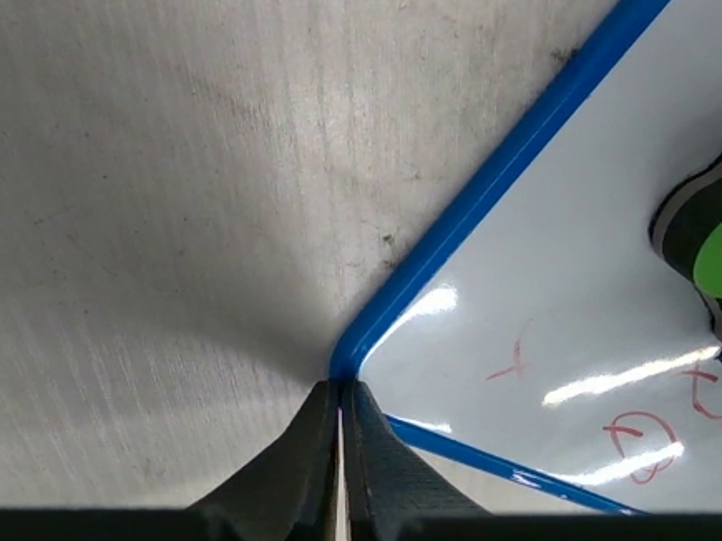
Depth of the spot at <193, 153> from the viewer? (in cm) Round it.
Answer:
11 centimeters
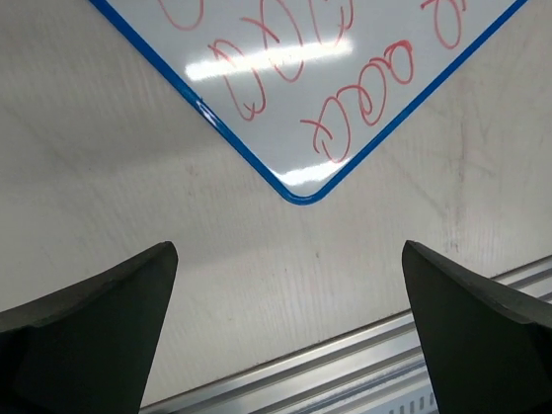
Depth of the spot at <171, 96> from the viewer? (in cm) Round it.
Answer:
21 centimeters
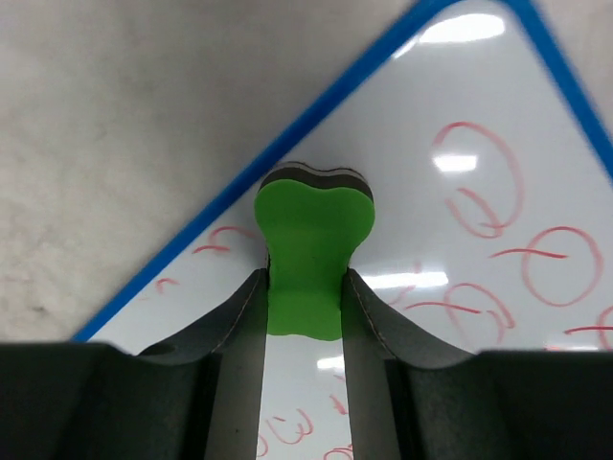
Depth of the spot at <372, 72> from the viewer? (in cm) Round it.
Answer:
12 centimeters
